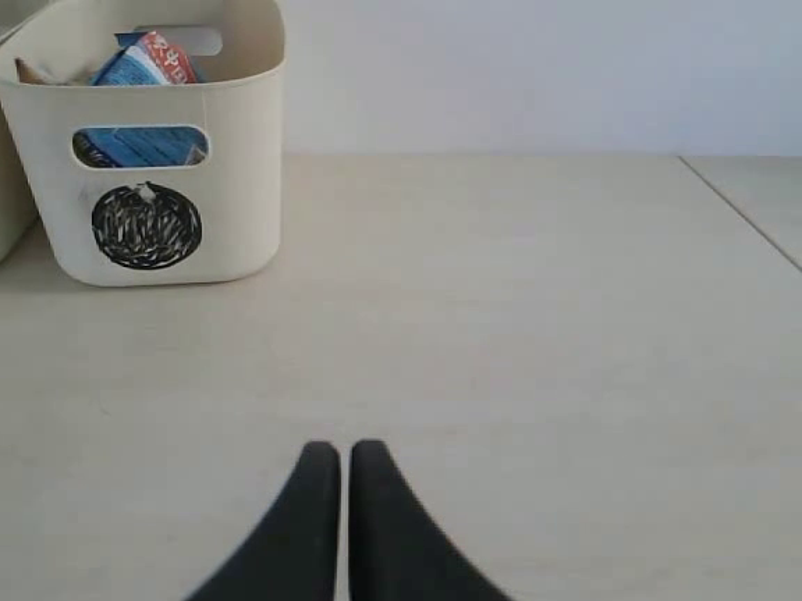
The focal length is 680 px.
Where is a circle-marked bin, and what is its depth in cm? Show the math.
Location: (215, 207)
Endpoints: (17, 143), (280, 143)
Span in pixels = 280 − 17 = 263 px
Actual span ≈ 15.6 cm
Depth = focal length × actual span ÷ span in pixels = 680 × 15.6 ÷ 263 = 40.3 cm
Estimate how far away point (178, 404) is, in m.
0.381
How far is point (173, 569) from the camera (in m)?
0.298
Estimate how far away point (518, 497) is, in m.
0.332
